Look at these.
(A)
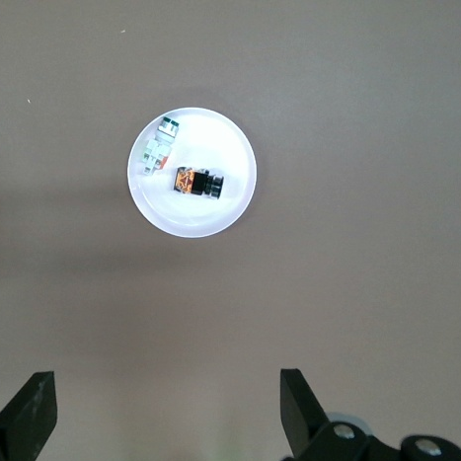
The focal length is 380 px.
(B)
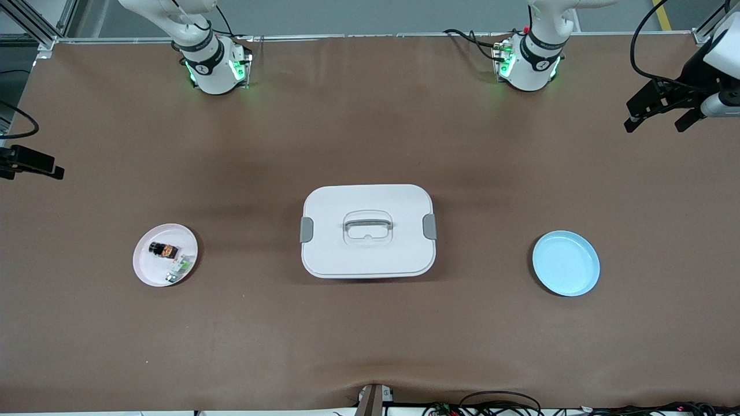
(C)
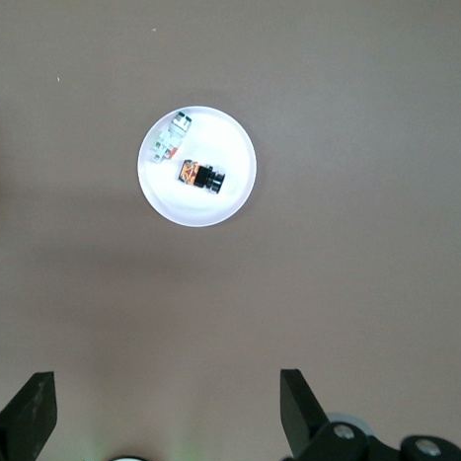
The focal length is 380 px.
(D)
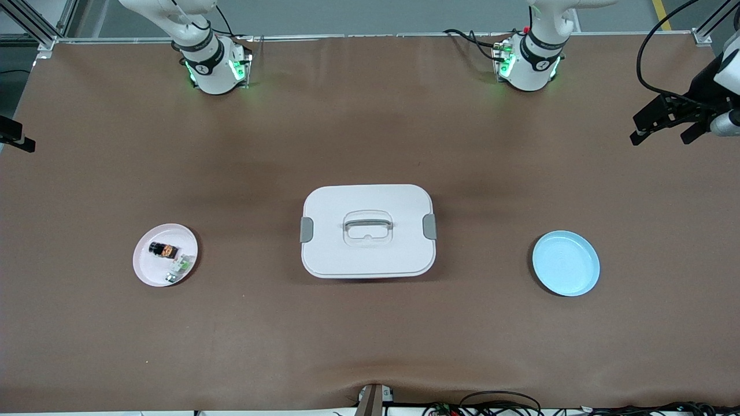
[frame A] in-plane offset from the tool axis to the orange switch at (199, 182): Right: 0.024 metres and up: 0.095 metres.
